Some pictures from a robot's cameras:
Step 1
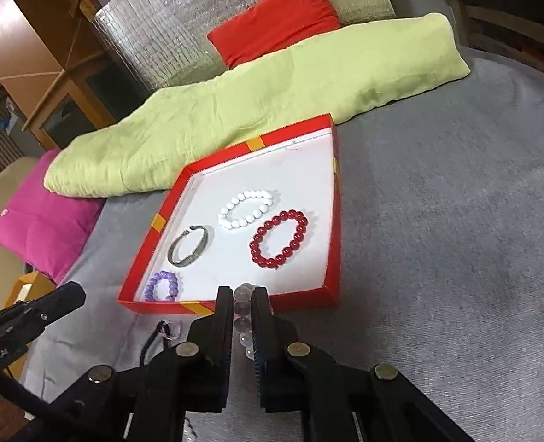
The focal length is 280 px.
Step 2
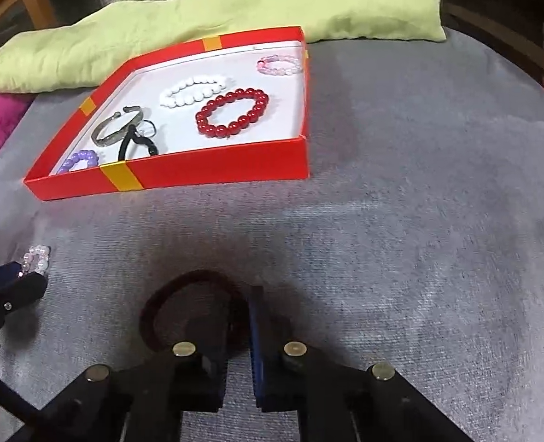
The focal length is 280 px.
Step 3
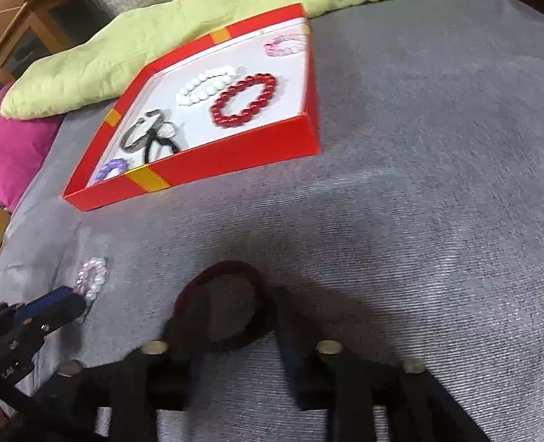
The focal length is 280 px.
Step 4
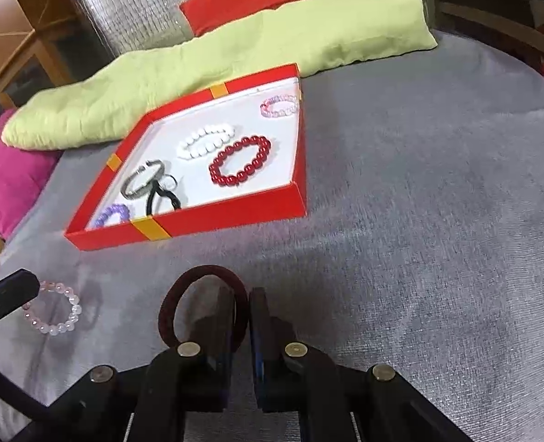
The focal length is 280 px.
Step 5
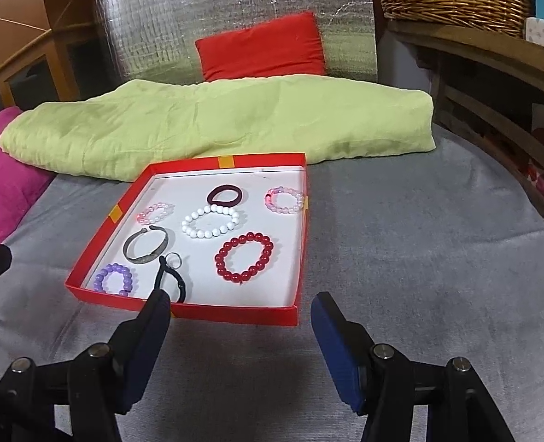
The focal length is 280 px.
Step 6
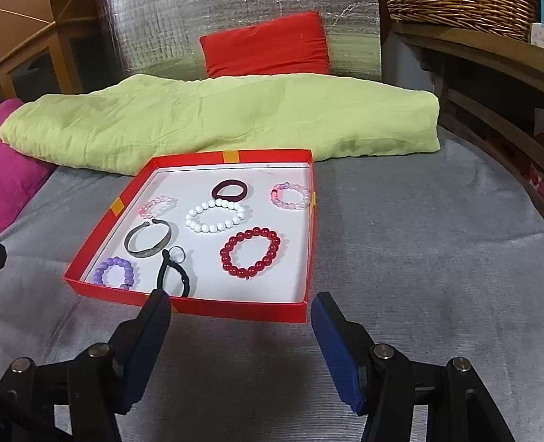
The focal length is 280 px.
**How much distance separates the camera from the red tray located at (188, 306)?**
About 0.232 metres

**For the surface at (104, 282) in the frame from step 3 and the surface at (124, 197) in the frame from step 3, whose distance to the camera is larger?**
The surface at (124, 197) in the frame from step 3

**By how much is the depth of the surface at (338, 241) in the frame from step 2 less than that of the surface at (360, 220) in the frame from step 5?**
0.195 metres

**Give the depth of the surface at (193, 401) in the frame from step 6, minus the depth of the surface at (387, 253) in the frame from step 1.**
-0.043 metres

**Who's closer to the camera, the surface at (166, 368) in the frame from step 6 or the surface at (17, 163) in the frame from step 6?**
The surface at (166, 368) in the frame from step 6

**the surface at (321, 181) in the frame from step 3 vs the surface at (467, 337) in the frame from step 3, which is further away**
The surface at (321, 181) in the frame from step 3

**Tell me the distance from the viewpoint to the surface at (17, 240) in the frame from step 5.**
About 0.368 metres

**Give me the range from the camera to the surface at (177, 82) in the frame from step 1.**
About 0.973 metres

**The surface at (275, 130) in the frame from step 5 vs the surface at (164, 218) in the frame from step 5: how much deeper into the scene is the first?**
About 0.083 metres

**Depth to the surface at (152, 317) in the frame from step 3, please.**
About 0.148 metres

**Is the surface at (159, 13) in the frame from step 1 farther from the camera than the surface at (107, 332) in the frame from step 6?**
Yes

